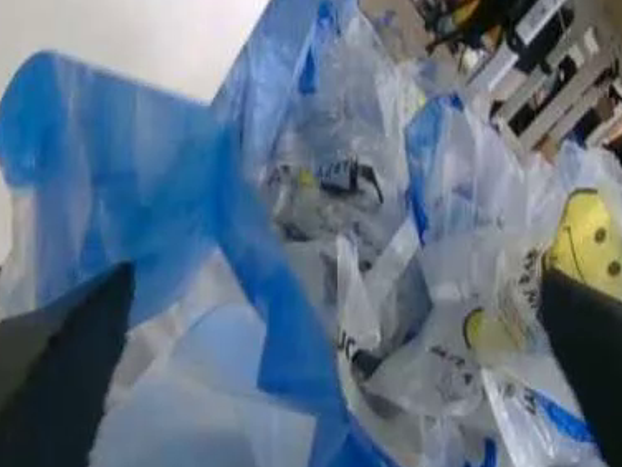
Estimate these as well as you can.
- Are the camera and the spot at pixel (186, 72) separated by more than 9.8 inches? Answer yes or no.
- yes
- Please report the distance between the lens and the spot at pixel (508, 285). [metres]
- 0.70 metres
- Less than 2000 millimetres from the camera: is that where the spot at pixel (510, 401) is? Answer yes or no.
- yes
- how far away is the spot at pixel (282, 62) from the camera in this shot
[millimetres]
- 819 millimetres
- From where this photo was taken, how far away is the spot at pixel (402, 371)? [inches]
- 28 inches
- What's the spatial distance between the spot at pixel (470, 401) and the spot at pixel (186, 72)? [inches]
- 17 inches
